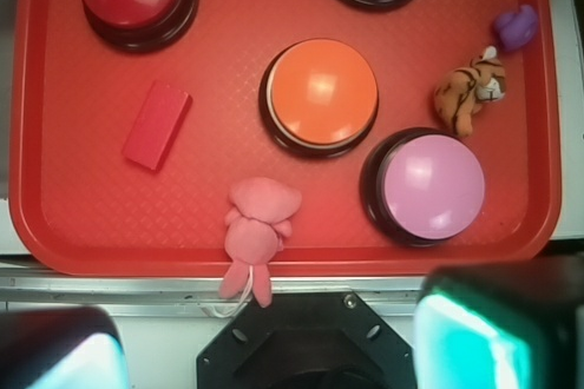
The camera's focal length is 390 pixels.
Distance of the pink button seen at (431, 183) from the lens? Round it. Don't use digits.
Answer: Twenty-six centimetres.
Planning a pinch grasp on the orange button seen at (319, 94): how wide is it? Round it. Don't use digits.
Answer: Eight centimetres.
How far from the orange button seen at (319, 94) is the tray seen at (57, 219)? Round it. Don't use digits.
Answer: Twenty-one centimetres.
